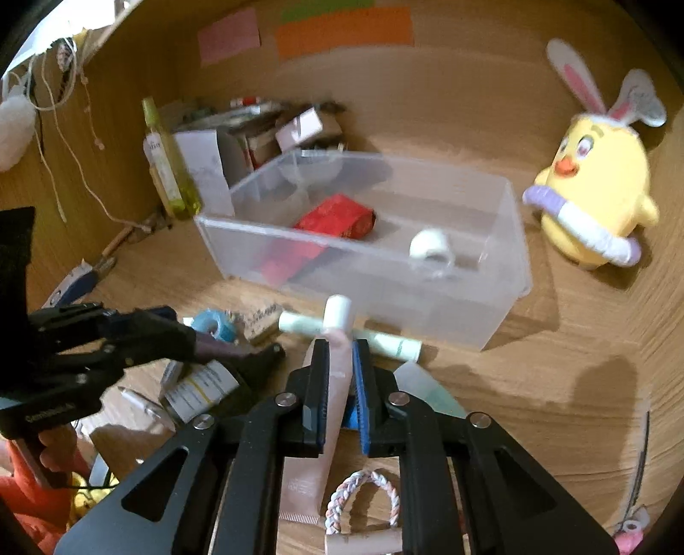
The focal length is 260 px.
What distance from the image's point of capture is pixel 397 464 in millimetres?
128

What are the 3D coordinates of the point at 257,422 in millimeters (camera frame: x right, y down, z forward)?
(-24, 42, 69)

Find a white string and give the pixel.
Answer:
(59, 129)

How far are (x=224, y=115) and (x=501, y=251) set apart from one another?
39.7cm

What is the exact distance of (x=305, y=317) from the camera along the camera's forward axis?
0.656 feet

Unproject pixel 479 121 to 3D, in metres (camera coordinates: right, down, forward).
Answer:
(0.193, -0.221, 0.270)

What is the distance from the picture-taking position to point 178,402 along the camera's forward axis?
13.4 cm

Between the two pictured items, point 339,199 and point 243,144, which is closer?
point 339,199

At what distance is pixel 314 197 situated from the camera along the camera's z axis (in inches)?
13.25

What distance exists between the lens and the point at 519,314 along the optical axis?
0.19 m

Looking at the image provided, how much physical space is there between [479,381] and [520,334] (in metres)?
0.06

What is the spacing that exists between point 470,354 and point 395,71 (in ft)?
1.16

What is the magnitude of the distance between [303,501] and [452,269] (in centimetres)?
14.9

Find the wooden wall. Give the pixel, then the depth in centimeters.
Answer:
(449, 86), 25.2 centimeters

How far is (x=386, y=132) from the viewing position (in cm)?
33.9

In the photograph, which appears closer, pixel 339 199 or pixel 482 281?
pixel 482 281

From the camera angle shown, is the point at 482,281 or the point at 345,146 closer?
the point at 482,281

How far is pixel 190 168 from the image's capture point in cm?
33.3

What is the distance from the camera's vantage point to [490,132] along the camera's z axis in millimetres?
272
